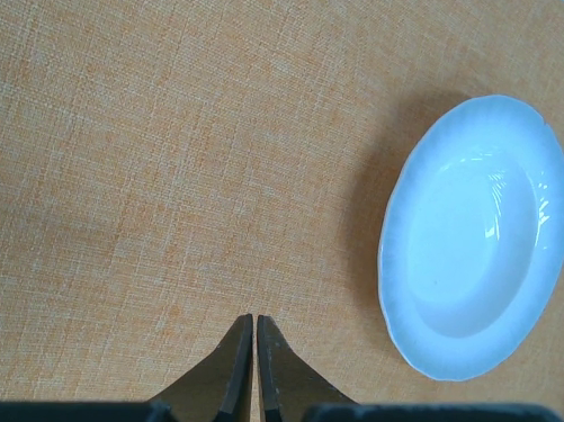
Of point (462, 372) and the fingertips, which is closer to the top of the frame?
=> the fingertips
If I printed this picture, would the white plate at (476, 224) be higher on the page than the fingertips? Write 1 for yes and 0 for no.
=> 1
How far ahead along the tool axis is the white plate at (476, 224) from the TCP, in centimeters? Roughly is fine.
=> 17 cm
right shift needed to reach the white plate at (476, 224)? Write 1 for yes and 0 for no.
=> 1
